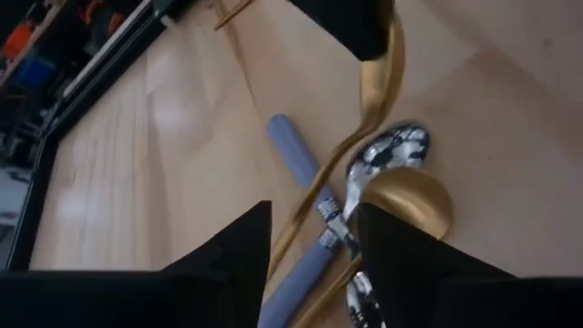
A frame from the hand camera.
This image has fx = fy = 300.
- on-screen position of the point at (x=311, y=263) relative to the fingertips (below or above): below
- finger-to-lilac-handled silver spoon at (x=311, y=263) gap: 5.7cm
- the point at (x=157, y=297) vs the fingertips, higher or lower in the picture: lower
